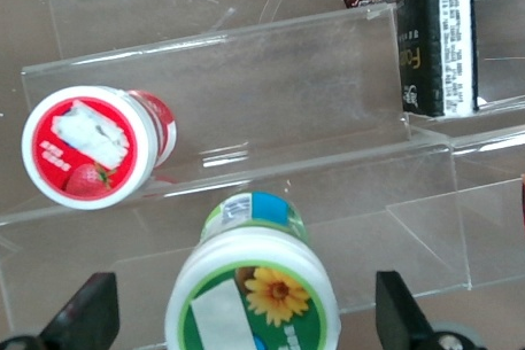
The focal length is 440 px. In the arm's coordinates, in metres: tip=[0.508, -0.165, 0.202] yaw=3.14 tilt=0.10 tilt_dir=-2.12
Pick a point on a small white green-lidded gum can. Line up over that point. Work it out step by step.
Small white green-lidded gum can: pixel (252, 315)
Where the gripper would land: (248, 277)
Gap right in the picture ≈ 0.002 m
Gap up in the picture ≈ -0.003 m
Picture right, in the arm's axes = (cos(yaw), sin(yaw)) = (cos(3.14), sin(3.14)) = (-1.000, 0.002)
Picture up, in the arm's axes = (-sin(yaw), cos(yaw)) = (-0.002, -1.000)
Move = gap right × picture right + gap up × picture up = 0.002 × (-1.000, 0.002) + (-0.003) × (-0.002, -1.000) = (-0.002, 0.003) m
New position = tip + move = (0.508, -0.165) + (-0.002, 0.003) = (0.506, -0.162) m
Distance to move = √((-0.002)² + 0.003²) = 0.004 m
Already lined up (within 0.02 m)? 0.004 < 0.02, so yes
